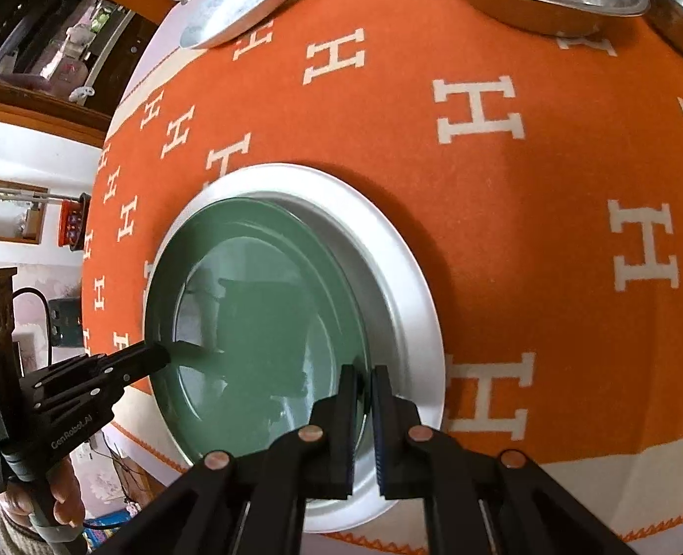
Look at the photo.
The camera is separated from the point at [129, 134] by 31.3 cm.
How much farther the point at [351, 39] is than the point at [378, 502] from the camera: 4.8 cm.
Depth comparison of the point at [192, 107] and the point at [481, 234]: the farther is the point at [192, 107].
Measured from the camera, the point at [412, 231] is 14.1 cm away.
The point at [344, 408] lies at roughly 9.1 cm from the camera.
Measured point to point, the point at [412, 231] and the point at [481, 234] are 3.3 cm apart.
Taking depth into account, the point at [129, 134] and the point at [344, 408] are 45.0 cm apart.
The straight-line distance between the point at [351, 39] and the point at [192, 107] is 16.9 cm.
